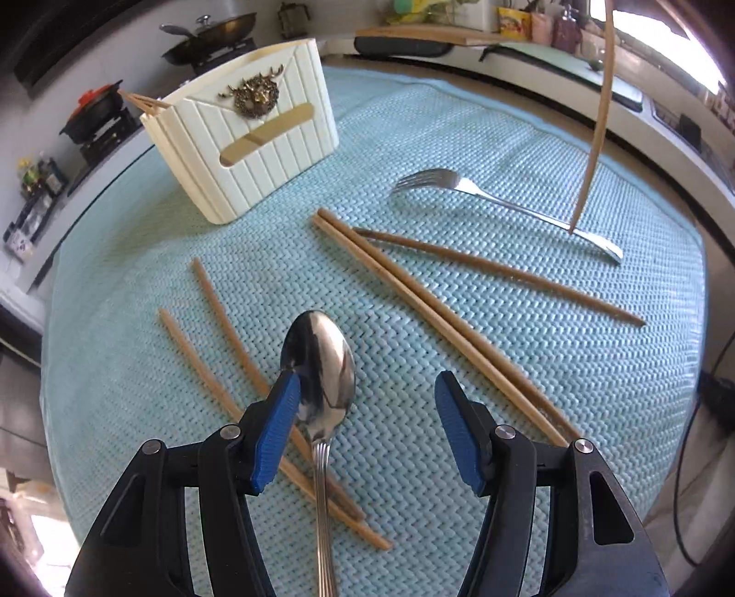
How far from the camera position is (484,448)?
69mm

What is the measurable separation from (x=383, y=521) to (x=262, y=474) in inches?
3.28

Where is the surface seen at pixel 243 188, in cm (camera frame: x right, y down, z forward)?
(-10.5, -10.0, 21.5)

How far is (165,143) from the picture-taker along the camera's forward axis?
0.484 feet

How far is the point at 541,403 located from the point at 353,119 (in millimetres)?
349

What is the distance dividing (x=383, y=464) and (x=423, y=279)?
11.1cm

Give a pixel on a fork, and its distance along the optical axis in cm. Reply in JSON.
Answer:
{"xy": [465, 184], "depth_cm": 18.9}

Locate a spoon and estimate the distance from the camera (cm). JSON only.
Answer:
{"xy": [324, 368], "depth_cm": 13.3}

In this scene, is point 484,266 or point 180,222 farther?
point 180,222

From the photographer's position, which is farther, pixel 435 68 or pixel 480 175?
pixel 435 68

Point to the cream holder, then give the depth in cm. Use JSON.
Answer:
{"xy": [257, 143], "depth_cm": 19.7}

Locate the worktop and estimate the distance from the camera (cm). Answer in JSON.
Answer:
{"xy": [597, 368], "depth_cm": 12.7}

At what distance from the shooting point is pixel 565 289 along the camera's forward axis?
153 mm

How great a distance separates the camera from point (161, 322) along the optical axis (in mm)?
190

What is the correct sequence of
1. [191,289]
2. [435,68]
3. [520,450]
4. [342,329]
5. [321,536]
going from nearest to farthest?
[520,450]
[321,536]
[342,329]
[191,289]
[435,68]

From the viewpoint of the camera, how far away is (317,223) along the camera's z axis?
0.201 metres

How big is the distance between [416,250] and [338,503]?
0.525ft

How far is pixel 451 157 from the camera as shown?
0.775 feet

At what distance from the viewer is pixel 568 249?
0.560 ft

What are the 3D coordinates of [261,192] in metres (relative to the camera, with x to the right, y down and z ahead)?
(-0.094, -0.102, 0.232)

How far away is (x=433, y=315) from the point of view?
15.5 cm

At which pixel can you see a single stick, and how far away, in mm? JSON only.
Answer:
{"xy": [496, 271], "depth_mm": 169}
